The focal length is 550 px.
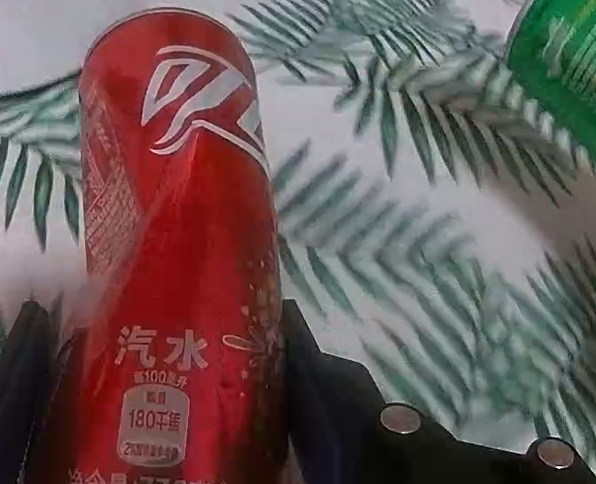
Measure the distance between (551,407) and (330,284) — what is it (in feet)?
0.294

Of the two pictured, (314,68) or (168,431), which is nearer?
(168,431)

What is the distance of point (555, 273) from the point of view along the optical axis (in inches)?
7.94

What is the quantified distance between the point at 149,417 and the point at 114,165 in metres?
0.058

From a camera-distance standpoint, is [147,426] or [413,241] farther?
[413,241]

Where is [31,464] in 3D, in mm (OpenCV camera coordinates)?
(-45, 41, 84)

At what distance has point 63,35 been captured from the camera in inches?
8.13

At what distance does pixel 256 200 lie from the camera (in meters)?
0.117

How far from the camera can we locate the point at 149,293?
0.095 metres

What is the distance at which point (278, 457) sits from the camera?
94mm

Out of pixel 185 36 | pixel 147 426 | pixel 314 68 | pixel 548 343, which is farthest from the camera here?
pixel 314 68

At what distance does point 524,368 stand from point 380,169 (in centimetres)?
9.7

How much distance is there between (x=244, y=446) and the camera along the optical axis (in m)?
0.087

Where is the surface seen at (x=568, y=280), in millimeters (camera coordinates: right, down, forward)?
(110, 17, 201)

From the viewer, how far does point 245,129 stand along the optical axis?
0.126 meters

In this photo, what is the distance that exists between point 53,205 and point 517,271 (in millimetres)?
175

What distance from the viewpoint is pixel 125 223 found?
0.344ft

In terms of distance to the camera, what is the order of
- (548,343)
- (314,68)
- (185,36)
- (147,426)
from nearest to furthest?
(147,426), (185,36), (548,343), (314,68)

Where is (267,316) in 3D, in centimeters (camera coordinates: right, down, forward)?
(-0.6, 1.5, 10.6)

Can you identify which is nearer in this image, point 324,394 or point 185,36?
point 324,394

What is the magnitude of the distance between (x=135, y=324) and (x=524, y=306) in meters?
0.150

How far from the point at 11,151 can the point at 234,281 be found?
14.5cm

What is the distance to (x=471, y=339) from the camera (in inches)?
7.03
